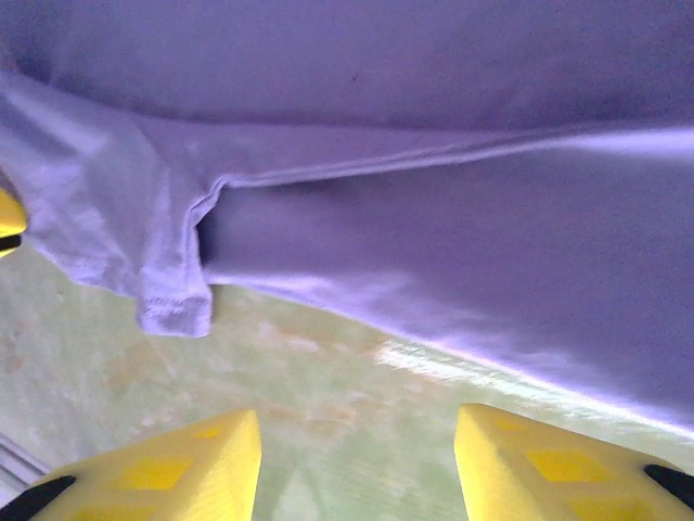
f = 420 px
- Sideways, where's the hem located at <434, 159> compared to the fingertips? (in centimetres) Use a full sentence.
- Taken left-right from the claw, the hem located at <434, 159> is located 3 cm right.
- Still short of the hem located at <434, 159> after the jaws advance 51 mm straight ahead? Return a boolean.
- true
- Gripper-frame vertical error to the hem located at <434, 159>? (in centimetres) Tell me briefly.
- Move the gripper 4 cm up.
